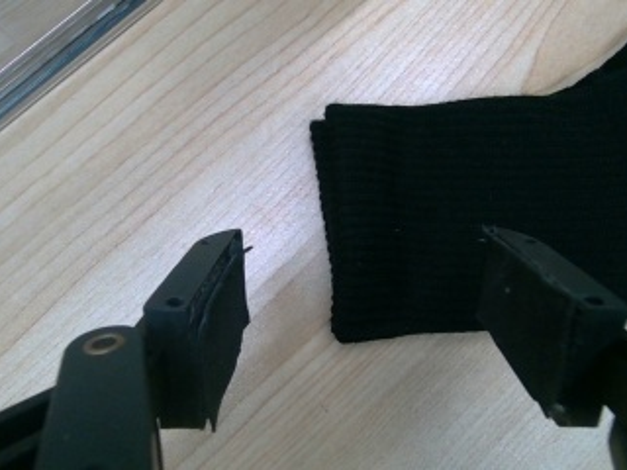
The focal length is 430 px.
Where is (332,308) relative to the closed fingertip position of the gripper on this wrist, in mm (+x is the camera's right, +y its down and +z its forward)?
(-6, 18, 27)

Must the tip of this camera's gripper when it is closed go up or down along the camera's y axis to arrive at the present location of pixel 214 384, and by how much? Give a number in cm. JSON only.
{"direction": "down", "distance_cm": 2.1}

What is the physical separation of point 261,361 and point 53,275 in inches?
2.98

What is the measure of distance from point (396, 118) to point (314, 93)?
3.0cm

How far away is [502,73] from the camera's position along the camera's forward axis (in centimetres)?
15.0

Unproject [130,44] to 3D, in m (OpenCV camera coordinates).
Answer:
(-0.066, -0.069, 0.153)

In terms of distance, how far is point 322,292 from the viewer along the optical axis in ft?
0.462

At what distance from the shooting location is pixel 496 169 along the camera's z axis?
0.145m

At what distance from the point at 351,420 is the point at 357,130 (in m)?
0.095

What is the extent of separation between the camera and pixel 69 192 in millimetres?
146

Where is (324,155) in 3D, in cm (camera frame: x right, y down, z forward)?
(0.4, -2.7, 14.5)

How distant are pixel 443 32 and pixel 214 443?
6.36 inches

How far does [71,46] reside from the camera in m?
0.153

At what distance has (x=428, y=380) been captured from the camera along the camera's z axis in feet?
0.447

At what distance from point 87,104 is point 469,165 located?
13.6 centimetres

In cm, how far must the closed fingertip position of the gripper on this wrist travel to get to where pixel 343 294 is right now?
2.9

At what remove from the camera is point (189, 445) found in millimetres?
135

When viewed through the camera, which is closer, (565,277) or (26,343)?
(565,277)

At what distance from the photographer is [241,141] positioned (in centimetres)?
14.8

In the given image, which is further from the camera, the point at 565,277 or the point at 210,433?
the point at 210,433

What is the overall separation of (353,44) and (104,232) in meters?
0.109

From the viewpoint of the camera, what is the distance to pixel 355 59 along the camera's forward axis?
152 mm

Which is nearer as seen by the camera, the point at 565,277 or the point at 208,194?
the point at 565,277

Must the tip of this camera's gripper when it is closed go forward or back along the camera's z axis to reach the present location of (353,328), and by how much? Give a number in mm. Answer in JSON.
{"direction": "forward", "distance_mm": 24}

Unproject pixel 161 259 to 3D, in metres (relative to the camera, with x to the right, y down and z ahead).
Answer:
(-0.051, 0.008, 0.143)
